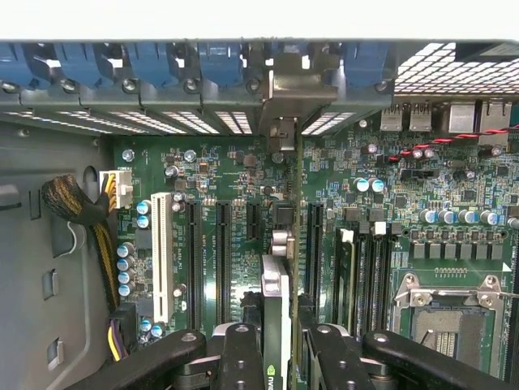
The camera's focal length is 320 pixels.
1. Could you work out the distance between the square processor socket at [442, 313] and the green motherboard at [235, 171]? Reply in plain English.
Straight-line distance, the square processor socket at [442, 313] to the green motherboard at [235, 171]: 17 centimeters.
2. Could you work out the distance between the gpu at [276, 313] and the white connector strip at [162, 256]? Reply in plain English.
Straight-line distance, the gpu at [276, 313] to the white connector strip at [162, 256]: 11 centimeters.
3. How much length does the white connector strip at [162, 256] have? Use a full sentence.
The maximum extent of the white connector strip at [162, 256] is roughly 9 centimeters.
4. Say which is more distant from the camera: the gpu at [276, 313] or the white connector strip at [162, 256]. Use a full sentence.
Of the gpu at [276, 313] and the white connector strip at [162, 256], the more distant from the viewpoint is the white connector strip.
